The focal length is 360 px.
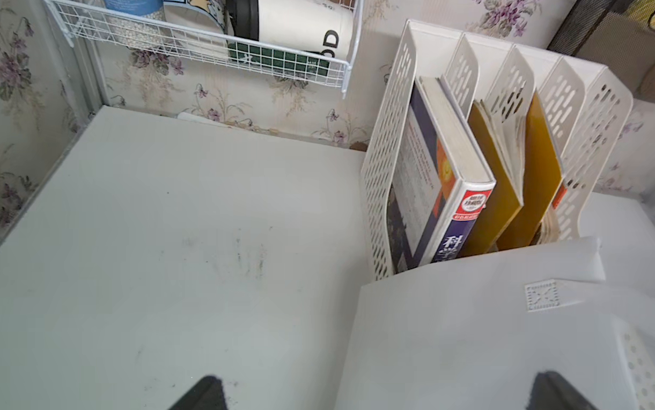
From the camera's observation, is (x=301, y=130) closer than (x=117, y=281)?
No

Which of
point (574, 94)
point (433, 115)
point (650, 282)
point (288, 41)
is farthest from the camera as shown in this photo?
point (650, 282)

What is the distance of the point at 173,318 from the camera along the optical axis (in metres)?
0.460

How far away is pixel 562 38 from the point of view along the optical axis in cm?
49.3

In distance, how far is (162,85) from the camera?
660 mm

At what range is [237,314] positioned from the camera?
0.471m

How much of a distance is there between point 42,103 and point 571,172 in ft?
2.656

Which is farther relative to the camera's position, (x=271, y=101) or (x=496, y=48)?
(x=271, y=101)

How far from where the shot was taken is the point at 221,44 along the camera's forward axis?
0.404 meters

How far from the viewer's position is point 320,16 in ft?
1.309

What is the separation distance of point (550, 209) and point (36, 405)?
54.7 centimetres

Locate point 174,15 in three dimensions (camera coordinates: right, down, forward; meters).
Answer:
(-0.151, -0.180, 0.385)

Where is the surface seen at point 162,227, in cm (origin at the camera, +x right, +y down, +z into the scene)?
(-21.6, 2.6, 53.2)

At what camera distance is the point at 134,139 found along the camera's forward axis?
24.50 inches

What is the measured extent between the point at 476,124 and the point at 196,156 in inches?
17.21

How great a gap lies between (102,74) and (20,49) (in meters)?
0.121

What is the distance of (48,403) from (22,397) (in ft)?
0.079

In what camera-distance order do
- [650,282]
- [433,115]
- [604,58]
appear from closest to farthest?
[433,115] < [604,58] < [650,282]

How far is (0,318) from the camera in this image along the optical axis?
0.442m

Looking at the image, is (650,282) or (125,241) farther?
(650,282)

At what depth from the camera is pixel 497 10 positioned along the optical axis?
1.748 feet

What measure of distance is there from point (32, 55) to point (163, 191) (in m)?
0.241

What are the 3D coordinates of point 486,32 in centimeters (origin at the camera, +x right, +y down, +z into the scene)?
(26.7, -27.0, 55.7)
